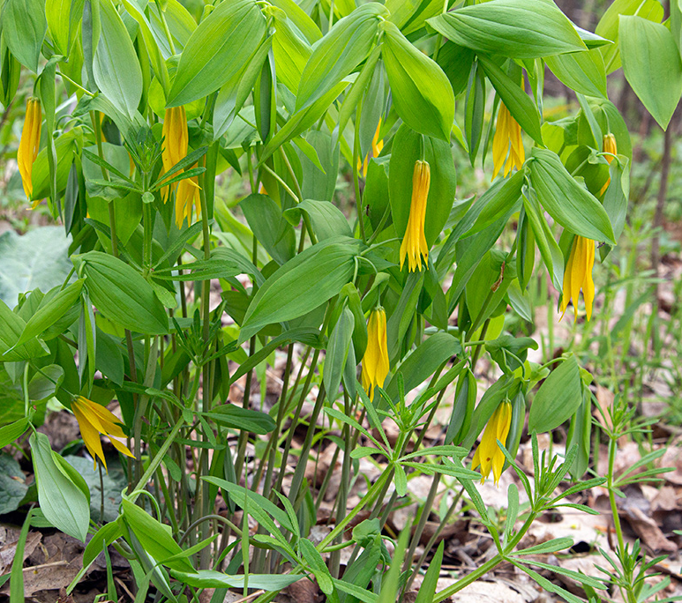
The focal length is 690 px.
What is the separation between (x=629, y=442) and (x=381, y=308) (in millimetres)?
1525

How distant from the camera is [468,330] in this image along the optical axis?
0.91 metres

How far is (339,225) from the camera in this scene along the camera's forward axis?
2.79 ft

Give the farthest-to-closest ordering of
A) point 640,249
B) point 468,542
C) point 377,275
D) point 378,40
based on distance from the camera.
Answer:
point 640,249
point 468,542
point 377,275
point 378,40

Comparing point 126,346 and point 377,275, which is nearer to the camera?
point 377,275

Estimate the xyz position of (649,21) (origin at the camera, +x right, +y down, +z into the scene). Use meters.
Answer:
(0.35, -0.32, 0.77)

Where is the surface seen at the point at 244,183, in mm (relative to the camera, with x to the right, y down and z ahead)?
(-393, -481, 2783)

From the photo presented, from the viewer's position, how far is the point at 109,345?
0.88 metres

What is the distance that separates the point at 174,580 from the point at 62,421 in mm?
651

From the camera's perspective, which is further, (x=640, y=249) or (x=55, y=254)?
(x=640, y=249)

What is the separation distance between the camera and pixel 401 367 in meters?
0.85

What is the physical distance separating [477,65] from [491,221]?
0.55 ft

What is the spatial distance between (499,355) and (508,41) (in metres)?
0.37

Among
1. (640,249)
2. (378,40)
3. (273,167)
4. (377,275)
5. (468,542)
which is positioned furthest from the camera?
(640,249)

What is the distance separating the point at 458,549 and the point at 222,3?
1.16 metres

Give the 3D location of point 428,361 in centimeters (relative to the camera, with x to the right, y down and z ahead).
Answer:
(11, 7, 84)

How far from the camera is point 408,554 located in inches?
40.0

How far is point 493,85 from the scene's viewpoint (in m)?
0.71

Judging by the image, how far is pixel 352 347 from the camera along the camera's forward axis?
0.71m

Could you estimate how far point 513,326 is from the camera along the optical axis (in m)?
2.04

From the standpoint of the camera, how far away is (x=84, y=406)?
823 mm

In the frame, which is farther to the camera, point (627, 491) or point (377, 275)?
point (627, 491)

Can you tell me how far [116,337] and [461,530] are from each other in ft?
2.86
